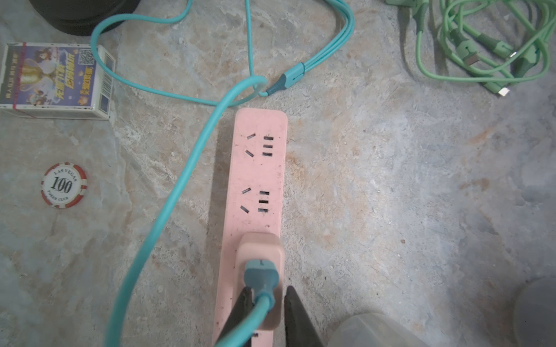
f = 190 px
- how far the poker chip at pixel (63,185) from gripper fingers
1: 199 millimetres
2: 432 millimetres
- 1
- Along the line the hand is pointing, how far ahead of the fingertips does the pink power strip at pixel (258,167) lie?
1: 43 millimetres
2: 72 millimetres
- 2
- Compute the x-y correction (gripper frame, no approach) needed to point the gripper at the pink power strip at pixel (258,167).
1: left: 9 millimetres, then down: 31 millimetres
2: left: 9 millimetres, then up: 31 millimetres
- 2
